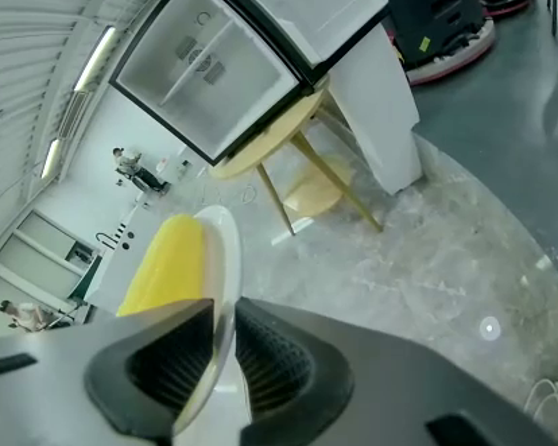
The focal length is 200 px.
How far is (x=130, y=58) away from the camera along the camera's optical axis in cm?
37.1

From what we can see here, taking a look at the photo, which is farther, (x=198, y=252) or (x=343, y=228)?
(x=343, y=228)

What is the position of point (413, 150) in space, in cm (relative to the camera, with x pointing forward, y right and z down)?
(85.7, 62.4, -31.2)

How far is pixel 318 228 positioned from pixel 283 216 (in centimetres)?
22.8

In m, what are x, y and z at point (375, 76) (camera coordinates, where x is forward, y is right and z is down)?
(0.611, 0.364, -0.498)

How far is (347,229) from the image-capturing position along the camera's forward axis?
1.111 meters

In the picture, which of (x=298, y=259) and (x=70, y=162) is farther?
(x=70, y=162)

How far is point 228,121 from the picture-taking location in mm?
762

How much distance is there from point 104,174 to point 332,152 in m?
4.873

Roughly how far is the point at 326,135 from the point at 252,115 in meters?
1.174

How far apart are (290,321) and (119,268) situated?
9.003 feet

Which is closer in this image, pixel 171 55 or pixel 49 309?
pixel 171 55

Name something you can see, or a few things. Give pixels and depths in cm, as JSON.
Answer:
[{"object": "corn", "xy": [163, 263], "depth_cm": 11.8}]

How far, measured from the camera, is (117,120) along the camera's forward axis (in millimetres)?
2911

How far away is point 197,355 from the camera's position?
0.092 m

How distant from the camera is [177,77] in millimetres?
595

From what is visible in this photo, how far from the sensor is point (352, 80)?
611 mm

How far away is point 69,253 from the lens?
10.720 ft
